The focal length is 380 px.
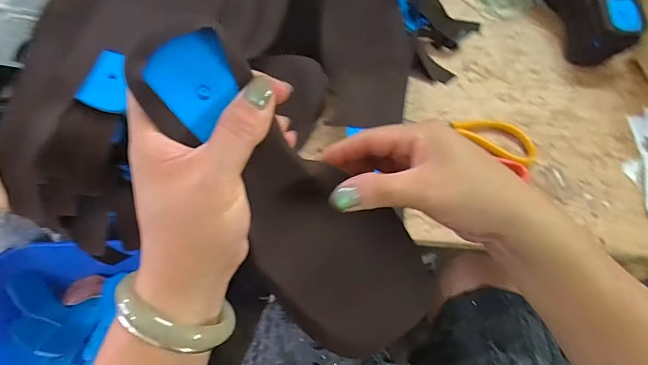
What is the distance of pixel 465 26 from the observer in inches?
22.87

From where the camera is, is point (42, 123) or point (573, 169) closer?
point (42, 123)

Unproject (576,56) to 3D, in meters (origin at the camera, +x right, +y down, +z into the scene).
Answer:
(0.363, -0.181, 0.545)

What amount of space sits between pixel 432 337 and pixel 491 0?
0.541 metres

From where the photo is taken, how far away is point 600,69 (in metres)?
0.539

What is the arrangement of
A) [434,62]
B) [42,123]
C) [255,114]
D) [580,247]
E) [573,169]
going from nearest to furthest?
[255,114] < [580,247] < [42,123] < [573,169] < [434,62]

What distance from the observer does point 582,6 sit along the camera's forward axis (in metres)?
0.523

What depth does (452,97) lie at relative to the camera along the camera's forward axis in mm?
533

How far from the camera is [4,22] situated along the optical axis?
0.587m

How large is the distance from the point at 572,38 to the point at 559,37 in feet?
0.090

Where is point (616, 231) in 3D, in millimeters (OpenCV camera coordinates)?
(320, 53, 413)

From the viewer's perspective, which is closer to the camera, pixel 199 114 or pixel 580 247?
pixel 199 114

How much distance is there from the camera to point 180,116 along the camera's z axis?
0.197 m

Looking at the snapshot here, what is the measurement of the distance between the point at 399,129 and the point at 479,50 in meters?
0.397

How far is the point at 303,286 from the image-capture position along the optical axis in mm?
266

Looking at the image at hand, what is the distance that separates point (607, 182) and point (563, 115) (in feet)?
0.355

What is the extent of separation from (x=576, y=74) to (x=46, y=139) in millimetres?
653

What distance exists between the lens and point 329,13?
49.2cm

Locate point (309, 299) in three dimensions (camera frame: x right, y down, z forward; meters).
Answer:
(-0.010, 0.082, 0.267)

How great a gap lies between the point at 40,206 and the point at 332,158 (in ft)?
1.004

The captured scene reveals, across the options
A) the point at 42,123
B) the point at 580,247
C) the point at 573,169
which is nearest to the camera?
the point at 580,247

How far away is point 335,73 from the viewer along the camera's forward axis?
1.628 ft
